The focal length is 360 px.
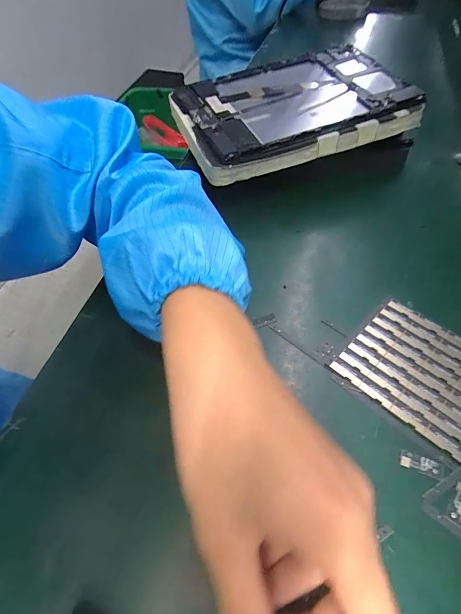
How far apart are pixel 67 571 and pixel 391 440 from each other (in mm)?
217

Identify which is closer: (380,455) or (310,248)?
(380,455)

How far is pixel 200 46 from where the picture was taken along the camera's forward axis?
52.11 inches

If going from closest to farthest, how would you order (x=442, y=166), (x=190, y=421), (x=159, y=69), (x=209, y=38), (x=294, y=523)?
(x=294, y=523), (x=190, y=421), (x=442, y=166), (x=209, y=38), (x=159, y=69)

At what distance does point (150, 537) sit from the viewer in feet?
0.732

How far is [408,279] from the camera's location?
38.4 centimetres

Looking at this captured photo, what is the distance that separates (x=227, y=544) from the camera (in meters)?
0.144

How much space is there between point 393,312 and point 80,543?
285 mm

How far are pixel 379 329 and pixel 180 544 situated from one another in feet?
0.705

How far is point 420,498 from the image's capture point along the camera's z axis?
0.221m

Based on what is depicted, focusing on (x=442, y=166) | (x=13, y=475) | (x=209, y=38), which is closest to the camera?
(x=13, y=475)

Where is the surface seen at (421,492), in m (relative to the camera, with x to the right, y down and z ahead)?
(0.119, 0.116, 0.223)

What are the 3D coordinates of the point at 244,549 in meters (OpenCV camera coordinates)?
(0.006, 0.097, 0.143)

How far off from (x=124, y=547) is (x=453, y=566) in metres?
0.191

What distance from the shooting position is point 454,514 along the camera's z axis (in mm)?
215

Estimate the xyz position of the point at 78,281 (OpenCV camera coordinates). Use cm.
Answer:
(-53.7, -8.9, 126.1)

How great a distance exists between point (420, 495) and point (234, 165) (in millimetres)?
309

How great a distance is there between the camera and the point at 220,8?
133.2 cm

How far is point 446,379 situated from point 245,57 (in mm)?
1285

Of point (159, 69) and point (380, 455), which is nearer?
point (380, 455)

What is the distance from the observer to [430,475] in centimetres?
22.9

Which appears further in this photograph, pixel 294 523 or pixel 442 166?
pixel 442 166

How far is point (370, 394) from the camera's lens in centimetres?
26.2
